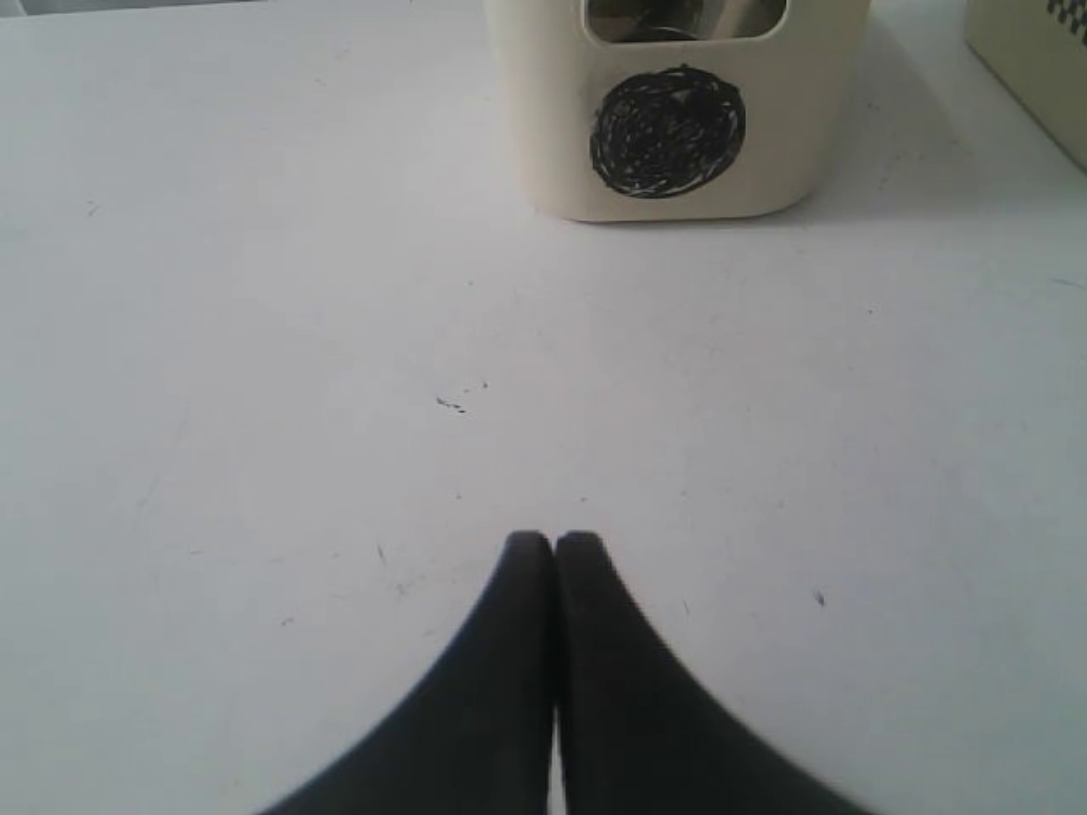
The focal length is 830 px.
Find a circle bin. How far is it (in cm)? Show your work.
Location: (799, 119)
Edges: (505, 112), (838, 112)
Size in pixels = 838 - 505 = 333 px
Real size ≈ 14.4 cm
Depth = focal length * real size / size in pixels = 830 * 14.4 / 333 = 35.9 cm
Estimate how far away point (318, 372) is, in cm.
33.7
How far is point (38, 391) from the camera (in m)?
0.34
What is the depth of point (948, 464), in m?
0.29
